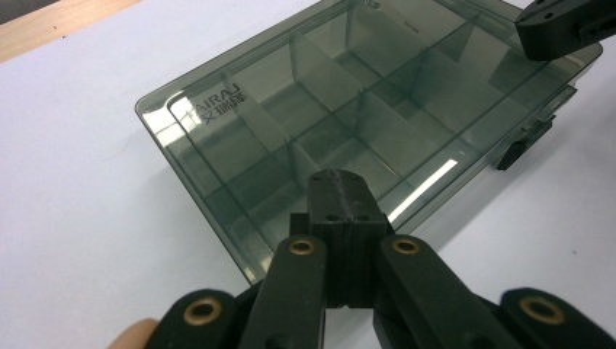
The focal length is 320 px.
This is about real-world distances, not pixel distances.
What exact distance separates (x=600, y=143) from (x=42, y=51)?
15.99 inches

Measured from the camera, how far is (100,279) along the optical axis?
0.553ft

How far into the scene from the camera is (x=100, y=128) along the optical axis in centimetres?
21.5

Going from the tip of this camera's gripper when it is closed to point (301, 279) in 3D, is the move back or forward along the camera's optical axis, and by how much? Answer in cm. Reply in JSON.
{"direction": "back", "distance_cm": 5.3}

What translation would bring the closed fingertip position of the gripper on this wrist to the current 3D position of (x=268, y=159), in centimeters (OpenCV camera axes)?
(-2.8, -1.5, 3.6)

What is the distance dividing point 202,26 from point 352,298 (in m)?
0.252

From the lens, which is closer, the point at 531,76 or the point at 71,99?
the point at 531,76

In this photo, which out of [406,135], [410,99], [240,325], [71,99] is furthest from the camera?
[71,99]

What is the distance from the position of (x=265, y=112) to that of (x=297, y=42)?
0.059 metres

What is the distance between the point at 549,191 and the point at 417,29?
11.9 centimetres

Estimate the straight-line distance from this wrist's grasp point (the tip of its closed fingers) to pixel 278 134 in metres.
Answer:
0.053

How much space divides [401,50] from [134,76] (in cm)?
19.3

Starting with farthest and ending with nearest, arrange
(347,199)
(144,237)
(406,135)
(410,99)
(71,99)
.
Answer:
(71,99) → (410,99) → (144,237) → (406,135) → (347,199)

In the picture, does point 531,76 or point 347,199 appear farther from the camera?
point 531,76

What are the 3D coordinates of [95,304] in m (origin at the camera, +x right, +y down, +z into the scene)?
(-0.111, 0.068, 0.163)

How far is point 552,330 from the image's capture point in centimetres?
5.0

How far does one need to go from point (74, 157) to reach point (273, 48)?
0.149 meters

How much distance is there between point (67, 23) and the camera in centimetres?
30.2

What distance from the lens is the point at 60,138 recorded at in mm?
214

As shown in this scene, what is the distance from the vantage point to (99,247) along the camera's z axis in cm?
17.7

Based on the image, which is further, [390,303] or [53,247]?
[53,247]

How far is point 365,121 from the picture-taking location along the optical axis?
18.0 cm

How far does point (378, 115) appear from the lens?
166 mm

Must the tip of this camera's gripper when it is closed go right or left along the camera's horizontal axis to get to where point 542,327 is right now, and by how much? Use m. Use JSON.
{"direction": "right", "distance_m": 0.029}

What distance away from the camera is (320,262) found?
67mm

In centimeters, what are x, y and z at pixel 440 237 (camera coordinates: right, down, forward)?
(7.1, 3.4, 16.7)

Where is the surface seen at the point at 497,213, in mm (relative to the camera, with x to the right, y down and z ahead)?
(104, 21, 172)
